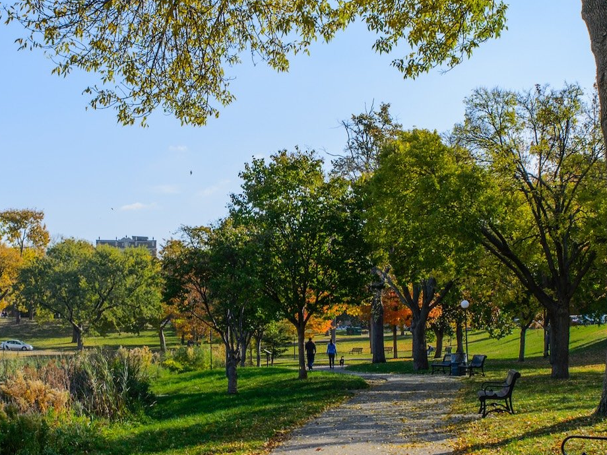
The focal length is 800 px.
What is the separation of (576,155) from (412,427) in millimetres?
13561

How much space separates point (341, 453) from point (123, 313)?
5801 centimetres

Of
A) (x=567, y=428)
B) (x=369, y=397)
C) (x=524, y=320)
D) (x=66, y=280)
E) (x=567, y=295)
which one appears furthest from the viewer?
(x=66, y=280)

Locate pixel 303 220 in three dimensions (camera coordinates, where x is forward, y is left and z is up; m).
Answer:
(29.39, 0.02, 0.25)

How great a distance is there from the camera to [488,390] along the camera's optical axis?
16274mm

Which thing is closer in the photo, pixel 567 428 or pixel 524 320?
pixel 567 428

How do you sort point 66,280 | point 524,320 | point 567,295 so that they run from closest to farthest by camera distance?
point 567,295 → point 524,320 → point 66,280

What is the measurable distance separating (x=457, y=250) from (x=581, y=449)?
14.5m

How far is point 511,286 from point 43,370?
21.6m

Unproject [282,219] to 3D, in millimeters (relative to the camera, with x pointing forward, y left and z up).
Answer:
(29204, 792, 270)

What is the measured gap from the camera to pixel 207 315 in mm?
26900

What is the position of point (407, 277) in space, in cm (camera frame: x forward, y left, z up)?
(2948, -382, -184)

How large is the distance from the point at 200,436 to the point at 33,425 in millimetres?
3092

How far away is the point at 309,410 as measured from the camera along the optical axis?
721 inches

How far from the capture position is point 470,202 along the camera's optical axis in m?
23.3

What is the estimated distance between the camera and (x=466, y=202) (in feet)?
76.7

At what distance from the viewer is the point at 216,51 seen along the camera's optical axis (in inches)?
517

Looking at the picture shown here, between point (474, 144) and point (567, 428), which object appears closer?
point (567, 428)

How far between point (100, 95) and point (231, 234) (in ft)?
44.0

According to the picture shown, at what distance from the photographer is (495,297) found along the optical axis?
124 feet

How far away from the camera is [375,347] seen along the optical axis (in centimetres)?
4137

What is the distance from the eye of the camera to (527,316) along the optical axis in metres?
42.1

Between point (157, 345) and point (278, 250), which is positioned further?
point (157, 345)
